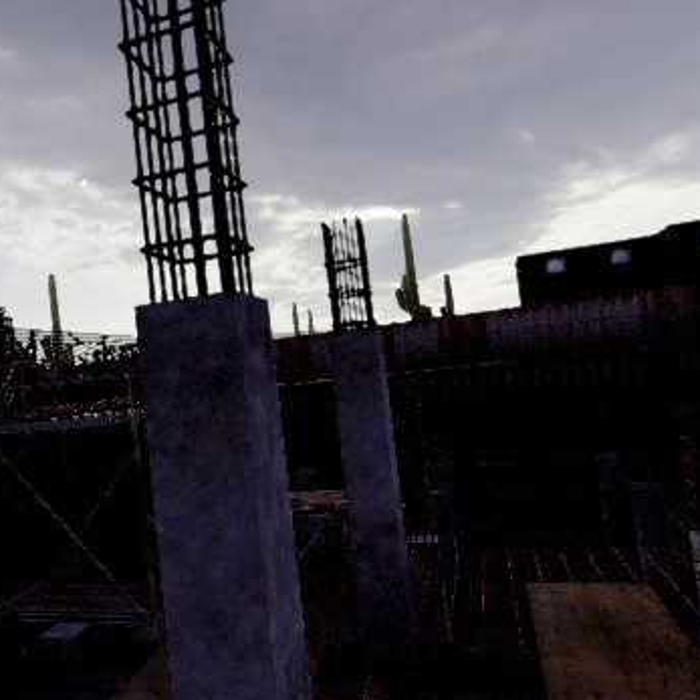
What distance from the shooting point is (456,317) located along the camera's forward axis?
30.1 meters

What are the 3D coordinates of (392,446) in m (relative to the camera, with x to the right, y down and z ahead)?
(0.48, 1.26, 8.60)

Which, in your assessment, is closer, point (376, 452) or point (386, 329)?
point (376, 452)

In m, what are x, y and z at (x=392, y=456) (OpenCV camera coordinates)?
(0.47, 1.37, 8.49)

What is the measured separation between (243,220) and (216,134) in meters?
0.54

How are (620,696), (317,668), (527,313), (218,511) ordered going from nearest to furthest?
1. (218,511)
2. (620,696)
3. (317,668)
4. (527,313)

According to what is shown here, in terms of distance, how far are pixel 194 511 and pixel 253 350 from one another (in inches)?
37.1

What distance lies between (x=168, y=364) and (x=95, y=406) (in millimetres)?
19921

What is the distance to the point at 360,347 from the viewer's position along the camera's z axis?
328 inches

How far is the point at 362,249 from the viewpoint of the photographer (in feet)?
28.1

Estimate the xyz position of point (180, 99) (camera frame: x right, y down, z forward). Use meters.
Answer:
(-0.96, -1.40, 3.50)

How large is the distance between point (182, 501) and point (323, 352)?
27.7m

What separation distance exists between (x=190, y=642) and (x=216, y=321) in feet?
5.74

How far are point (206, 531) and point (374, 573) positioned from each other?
5.30 metres

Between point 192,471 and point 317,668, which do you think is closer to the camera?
point 192,471

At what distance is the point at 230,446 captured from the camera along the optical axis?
3.38 metres

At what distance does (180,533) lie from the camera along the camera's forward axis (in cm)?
342

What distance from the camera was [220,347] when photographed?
11.1 ft

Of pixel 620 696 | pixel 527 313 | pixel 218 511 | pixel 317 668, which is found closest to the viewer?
pixel 218 511

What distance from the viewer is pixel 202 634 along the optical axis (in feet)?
11.1

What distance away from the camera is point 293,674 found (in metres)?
3.61

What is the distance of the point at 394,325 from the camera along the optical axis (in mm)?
30514
